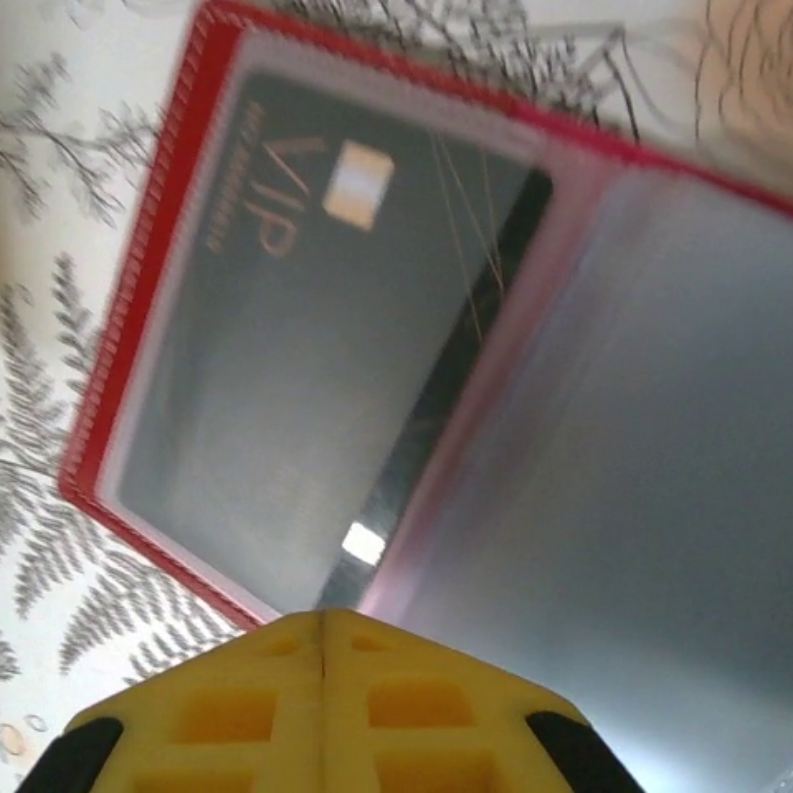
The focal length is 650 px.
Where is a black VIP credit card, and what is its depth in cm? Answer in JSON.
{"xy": [362, 235], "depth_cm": 10.7}
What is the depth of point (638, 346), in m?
0.094
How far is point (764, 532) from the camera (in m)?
0.089
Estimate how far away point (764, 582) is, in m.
0.091
